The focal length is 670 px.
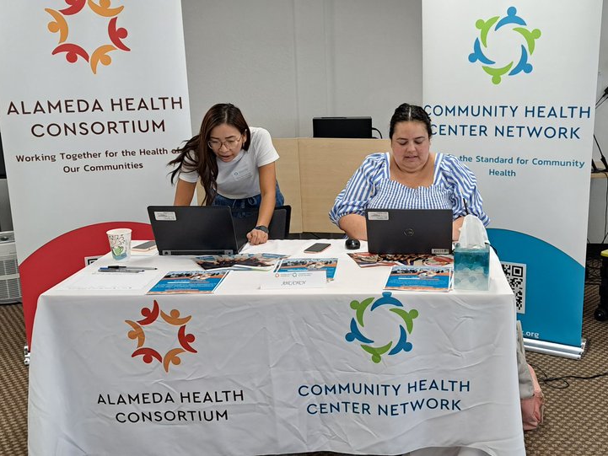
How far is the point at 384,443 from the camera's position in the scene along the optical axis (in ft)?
7.09

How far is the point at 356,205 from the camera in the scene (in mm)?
2909

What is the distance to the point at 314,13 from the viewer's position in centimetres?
544

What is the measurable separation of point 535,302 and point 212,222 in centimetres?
177

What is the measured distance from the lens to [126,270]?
7.93ft

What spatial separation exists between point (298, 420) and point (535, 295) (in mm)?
1652

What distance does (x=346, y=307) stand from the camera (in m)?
2.05

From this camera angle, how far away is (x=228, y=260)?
2.47 metres

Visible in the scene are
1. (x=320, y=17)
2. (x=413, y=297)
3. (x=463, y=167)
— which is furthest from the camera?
(x=320, y=17)

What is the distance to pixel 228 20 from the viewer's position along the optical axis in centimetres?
552

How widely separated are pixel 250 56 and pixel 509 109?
9.70 ft

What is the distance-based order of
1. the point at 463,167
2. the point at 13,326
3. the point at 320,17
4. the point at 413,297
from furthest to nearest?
1. the point at 320,17
2. the point at 13,326
3. the point at 463,167
4. the point at 413,297

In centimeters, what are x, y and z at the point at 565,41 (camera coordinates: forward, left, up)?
(292, -117, 84)

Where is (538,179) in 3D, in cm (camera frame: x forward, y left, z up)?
(313, -112, 23)

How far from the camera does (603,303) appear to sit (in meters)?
3.73

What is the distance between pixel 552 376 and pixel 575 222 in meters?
0.73

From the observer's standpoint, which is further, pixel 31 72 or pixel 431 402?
pixel 31 72

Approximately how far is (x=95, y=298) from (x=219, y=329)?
40 centimetres

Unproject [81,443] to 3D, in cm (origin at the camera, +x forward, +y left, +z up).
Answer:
(229, 73, -71)

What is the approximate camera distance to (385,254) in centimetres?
242

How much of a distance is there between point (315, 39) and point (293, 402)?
155 inches

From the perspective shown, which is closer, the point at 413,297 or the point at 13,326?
the point at 413,297
